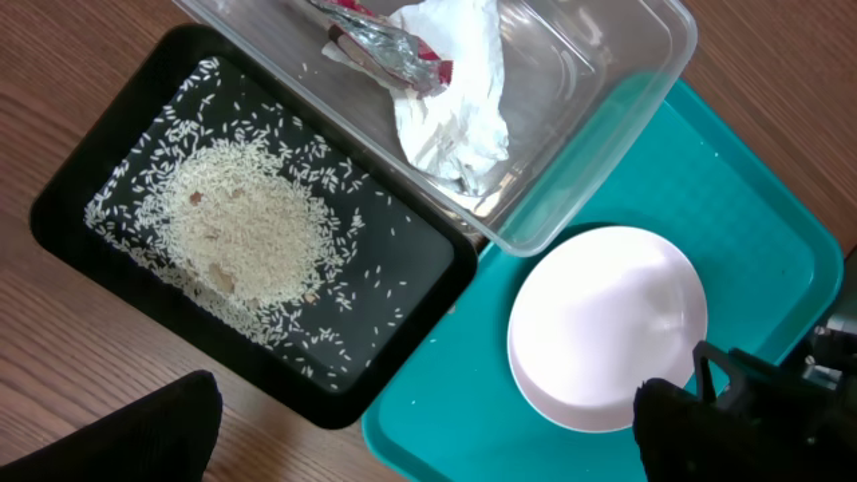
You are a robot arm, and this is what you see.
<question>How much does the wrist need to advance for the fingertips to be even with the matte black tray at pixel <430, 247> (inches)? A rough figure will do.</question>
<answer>Close to 10in.</answer>
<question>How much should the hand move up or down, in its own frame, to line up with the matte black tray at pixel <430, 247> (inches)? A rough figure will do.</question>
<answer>You'd move 4in down.</answer>
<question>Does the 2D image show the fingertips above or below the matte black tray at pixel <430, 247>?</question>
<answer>In the 2D image, the fingertips are below the matte black tray at pixel <430, 247>.</answer>
